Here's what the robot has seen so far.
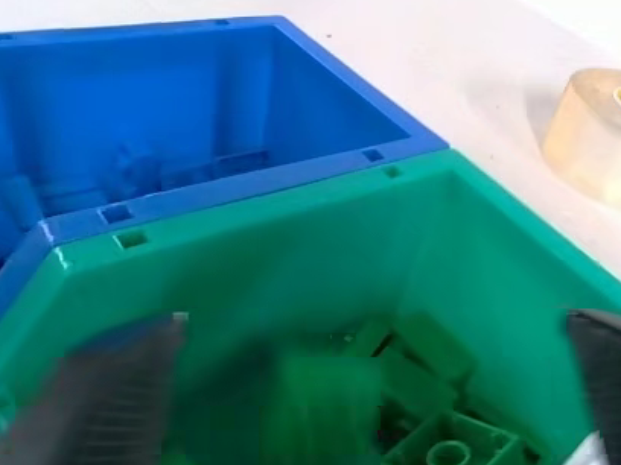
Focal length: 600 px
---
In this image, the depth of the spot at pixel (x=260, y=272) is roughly 0.182 m.
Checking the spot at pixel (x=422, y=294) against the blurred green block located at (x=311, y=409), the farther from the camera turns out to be the spot at pixel (x=422, y=294).
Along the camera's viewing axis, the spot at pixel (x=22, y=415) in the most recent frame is 0.066 m out.
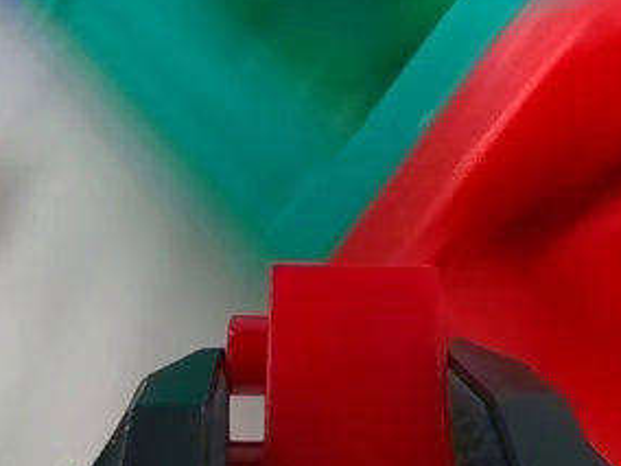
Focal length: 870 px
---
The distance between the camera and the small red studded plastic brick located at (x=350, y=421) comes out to 0.087 m.
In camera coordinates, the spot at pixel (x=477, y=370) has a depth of 0.085 m.
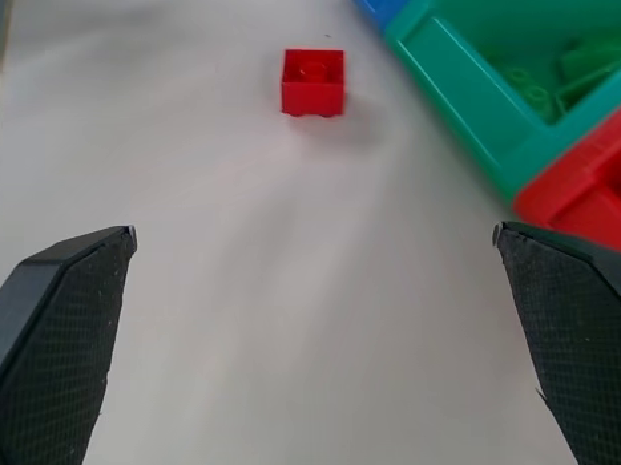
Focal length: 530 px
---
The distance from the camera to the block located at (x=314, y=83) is 0.260 m.
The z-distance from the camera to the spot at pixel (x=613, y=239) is 0.175 m.
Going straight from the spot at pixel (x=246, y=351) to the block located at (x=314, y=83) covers 0.137 m.
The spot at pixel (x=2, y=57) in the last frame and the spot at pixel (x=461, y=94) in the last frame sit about 0.261 m from each other.
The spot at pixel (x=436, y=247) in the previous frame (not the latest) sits 0.152 m from the camera.
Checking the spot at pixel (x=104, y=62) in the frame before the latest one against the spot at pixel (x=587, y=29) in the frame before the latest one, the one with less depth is the spot at pixel (x=587, y=29) in the frame before the latest one.
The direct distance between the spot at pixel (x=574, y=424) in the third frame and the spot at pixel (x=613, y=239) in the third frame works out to 0.117 m.
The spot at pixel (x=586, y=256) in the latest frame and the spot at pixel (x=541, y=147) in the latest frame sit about 0.130 m from each other.
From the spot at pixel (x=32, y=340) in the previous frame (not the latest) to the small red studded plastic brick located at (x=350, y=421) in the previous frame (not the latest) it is 0.130 m.
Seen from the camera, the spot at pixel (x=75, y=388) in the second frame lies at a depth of 0.189 m.
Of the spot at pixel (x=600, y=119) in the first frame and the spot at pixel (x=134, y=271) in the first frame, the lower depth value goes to the spot at pixel (x=134, y=271) in the first frame.
